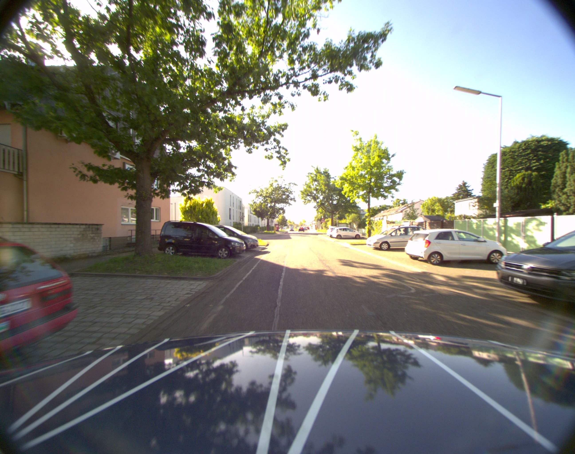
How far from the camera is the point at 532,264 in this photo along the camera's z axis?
422 cm

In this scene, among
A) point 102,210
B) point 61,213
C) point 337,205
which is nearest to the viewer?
point 61,213

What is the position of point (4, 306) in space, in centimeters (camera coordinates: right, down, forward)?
(-286, 78, 203)

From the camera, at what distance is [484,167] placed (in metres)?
18.1

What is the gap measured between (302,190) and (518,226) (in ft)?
101

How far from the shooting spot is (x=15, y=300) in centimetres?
214

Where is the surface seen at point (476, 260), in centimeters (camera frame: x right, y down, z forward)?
(769, 126, 827)

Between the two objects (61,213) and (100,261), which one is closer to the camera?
(100,261)

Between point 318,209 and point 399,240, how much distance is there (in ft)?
80.3

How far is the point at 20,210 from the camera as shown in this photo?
29.3 feet

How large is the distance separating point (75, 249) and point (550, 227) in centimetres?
2238

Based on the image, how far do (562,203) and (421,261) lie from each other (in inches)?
252

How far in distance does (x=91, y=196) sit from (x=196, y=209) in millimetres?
8848

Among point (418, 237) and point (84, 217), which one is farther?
point (84, 217)

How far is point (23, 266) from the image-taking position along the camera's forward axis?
2431 millimetres

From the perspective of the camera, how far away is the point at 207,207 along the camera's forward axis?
2182cm

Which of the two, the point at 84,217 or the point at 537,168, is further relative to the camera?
the point at 537,168

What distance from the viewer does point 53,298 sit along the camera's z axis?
2.48m

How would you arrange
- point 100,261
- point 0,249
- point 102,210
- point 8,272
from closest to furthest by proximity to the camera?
point 8,272
point 0,249
point 100,261
point 102,210

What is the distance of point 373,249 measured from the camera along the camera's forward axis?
15.0 meters

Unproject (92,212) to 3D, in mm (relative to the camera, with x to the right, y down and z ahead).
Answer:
(-11661, -971, 11978)

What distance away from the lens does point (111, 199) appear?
1328 centimetres

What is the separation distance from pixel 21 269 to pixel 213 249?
7703mm
